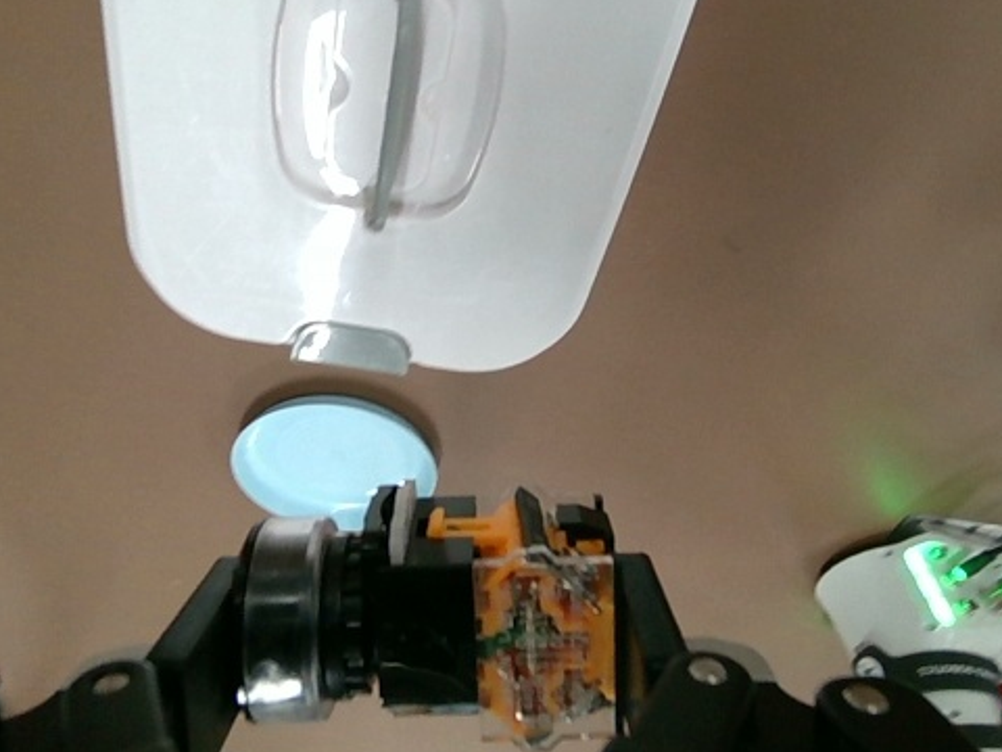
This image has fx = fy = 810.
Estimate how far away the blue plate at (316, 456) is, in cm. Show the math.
Actual size ≈ 18.1 cm
Edges: (239, 438), (434, 483)
Apparent size = √((434 - 239)² + (483 - 438)²) = 200 px
Depth = focal length × actual size / apparent size = 810 × 18.1 / 200 = 73.3 cm
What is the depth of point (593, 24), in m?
0.332
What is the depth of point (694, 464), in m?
0.748
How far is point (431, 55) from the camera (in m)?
0.341
